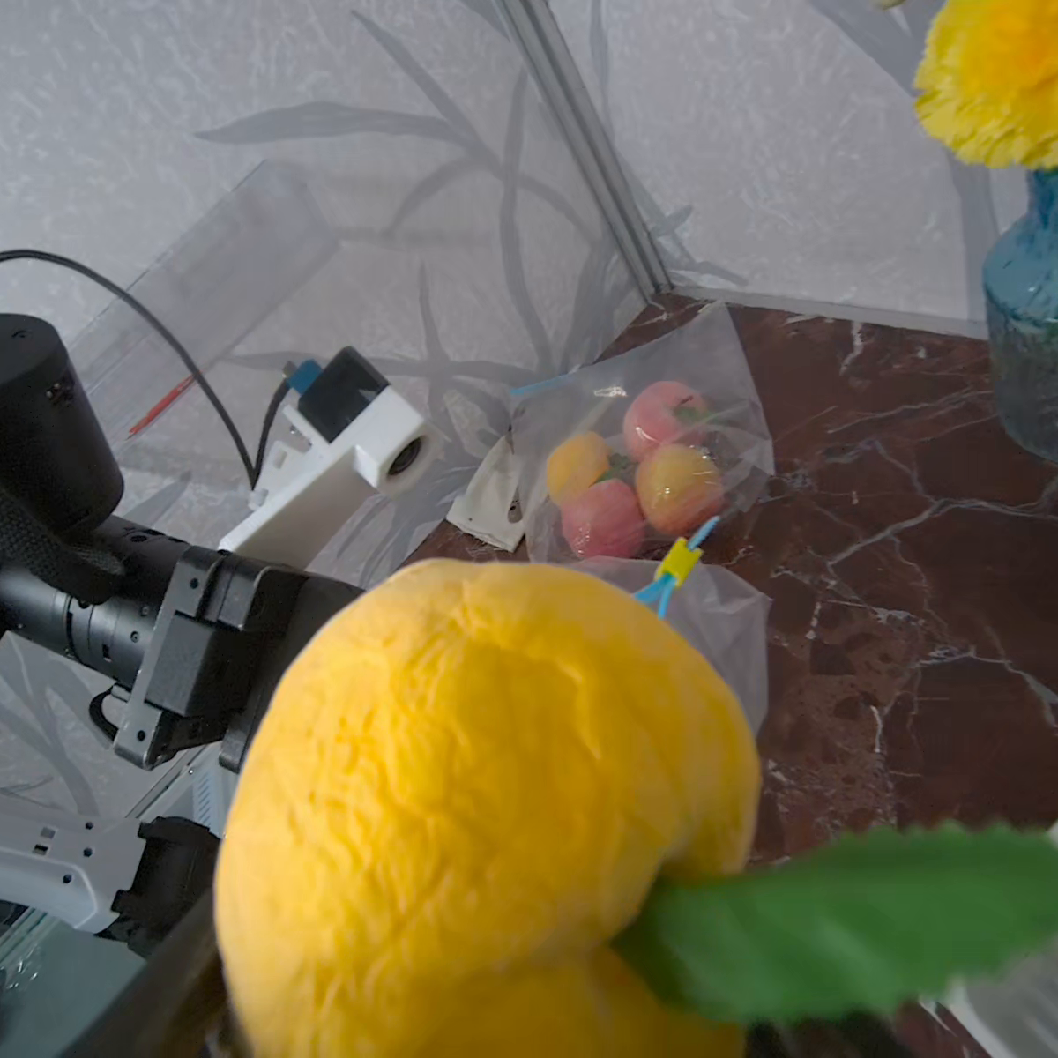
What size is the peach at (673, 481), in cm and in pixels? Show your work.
Real size ≈ 6.7 cm
Opposite edges: (652, 453), (703, 522)
Size in the image = √((703 - 652)² + (522 - 453)²) = 86 px
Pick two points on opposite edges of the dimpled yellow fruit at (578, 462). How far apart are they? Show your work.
Real size ≈ 6.7 cm
Opposite edges: (546, 484), (606, 444)
Size in the image = √((606 - 546)² + (484 - 444)²) = 72 px
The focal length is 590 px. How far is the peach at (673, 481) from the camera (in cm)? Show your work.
Depth = focal length · real size / size in the image = 590 · 6.7 / 86 = 46.0 cm
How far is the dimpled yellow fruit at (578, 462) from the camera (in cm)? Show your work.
Depth = focal length · real size / size in the image = 590 · 6.7 / 72 = 54.9 cm
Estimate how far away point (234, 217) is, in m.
0.602
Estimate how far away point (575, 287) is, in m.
0.781
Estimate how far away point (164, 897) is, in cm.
45.2
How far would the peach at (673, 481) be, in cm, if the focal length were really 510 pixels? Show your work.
Depth = focal length · real size / size in the image = 510 · 6.7 / 86 = 39.7 cm
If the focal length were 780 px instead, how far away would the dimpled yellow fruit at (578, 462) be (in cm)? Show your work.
Depth = focal length · real size / size in the image = 780 · 6.7 / 72 = 72.6 cm
